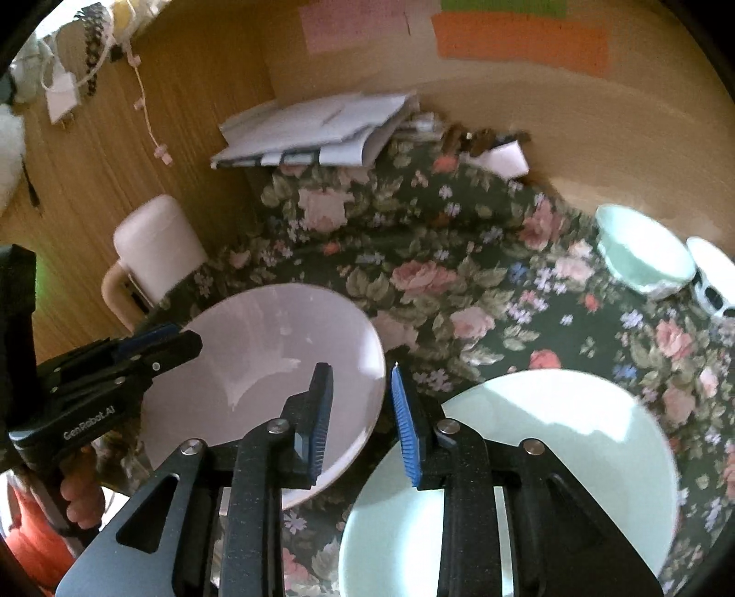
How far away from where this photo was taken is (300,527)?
12.6cm

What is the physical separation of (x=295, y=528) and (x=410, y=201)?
0.274m

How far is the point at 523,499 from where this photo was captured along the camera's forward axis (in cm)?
4.7

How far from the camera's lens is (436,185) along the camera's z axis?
236 millimetres

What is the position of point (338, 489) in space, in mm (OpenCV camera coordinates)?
(-12, 108, 141)

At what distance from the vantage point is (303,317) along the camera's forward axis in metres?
0.179

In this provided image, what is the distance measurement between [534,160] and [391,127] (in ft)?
0.623

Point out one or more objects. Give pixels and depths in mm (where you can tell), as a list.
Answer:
- pink plate [257, 368]: 184 mm
- mint bowl [642, 252]
- floral cloth [460, 295]: 237 mm
- mint plate [573, 441]
- small white bowl [712, 280]

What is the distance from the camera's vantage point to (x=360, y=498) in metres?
0.110

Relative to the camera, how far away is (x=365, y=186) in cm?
25.0

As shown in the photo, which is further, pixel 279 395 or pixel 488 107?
pixel 488 107

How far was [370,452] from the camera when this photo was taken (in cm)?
15.7

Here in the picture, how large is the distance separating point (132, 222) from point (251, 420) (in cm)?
20.9

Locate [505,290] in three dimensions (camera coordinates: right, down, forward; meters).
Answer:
(0.128, -0.013, 0.228)

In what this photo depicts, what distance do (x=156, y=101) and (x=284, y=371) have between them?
13.10 inches

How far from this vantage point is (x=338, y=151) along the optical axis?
204 millimetres

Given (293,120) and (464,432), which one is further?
(293,120)

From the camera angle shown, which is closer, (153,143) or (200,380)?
(200,380)
